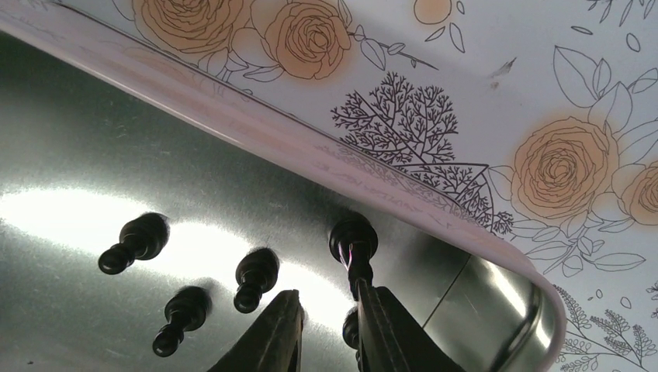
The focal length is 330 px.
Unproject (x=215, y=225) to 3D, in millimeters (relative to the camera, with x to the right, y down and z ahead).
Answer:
(-43, 13, 124)

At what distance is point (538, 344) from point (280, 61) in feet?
0.364

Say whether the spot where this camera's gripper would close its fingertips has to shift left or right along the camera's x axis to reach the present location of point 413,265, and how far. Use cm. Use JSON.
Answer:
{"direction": "right", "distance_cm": 3.0}

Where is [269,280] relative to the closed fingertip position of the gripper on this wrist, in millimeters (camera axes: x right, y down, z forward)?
(-24, -1, 25)

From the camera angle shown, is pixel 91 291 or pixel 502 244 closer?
pixel 502 244

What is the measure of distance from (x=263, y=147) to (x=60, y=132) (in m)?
0.094

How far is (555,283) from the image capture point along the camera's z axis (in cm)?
13.7

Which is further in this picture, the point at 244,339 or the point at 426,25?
the point at 426,25

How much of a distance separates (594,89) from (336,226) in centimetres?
10.5

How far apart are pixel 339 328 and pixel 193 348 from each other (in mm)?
61

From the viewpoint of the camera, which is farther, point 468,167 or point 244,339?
point 468,167

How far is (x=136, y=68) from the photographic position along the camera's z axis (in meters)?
0.068

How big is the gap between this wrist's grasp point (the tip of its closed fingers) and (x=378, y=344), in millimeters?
29

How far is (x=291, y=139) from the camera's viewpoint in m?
0.075

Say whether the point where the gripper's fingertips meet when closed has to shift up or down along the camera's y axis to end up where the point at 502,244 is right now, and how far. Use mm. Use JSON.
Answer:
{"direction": "up", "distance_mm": 21}

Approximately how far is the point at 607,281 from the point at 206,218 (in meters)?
0.164

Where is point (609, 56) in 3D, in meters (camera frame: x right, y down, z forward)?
(0.097, -0.046, 0.115)

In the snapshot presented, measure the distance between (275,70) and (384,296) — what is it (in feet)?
0.266

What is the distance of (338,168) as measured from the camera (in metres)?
0.073

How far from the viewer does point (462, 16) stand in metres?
0.111

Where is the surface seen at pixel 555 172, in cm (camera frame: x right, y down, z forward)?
(8.5, -0.6, 12.5)

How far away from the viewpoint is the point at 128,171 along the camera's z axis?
11.8cm

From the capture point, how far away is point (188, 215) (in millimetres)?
122

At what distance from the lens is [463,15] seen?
0.363 ft

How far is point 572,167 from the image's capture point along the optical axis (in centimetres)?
12.5
